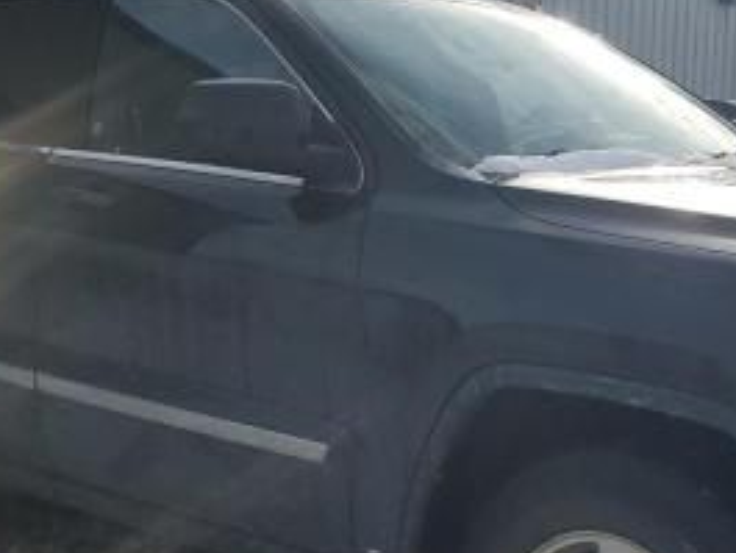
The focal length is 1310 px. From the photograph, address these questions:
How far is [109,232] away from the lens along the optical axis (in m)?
3.33

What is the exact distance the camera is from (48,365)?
349 centimetres

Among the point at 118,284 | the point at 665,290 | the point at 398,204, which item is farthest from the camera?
the point at 118,284

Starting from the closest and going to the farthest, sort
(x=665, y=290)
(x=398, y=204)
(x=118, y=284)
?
1. (x=665, y=290)
2. (x=398, y=204)
3. (x=118, y=284)

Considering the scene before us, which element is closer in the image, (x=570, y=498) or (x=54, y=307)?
(x=570, y=498)

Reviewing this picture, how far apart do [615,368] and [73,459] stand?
1674 millimetres

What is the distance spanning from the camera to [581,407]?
8.06ft

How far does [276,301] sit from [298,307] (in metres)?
0.07

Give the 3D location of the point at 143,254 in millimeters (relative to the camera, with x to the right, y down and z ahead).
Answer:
(-527, -49, 3236)

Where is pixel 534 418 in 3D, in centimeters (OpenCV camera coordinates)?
(33, 28, 256)

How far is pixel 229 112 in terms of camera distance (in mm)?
2763

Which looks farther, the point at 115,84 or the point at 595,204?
the point at 115,84

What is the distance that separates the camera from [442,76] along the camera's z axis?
3143mm

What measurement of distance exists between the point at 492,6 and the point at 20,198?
1.41m

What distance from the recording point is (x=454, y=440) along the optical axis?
2.56 m

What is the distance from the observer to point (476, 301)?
2.53 metres

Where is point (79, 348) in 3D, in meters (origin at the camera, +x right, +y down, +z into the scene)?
(-0.71, 0.18, 3.40)

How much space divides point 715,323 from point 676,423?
0.23 meters

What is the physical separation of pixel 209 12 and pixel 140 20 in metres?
0.26

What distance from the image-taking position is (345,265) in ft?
9.12

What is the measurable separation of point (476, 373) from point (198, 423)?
2.73 feet

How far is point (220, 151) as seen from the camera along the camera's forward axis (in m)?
2.93

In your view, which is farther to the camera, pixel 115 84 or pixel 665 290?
pixel 115 84
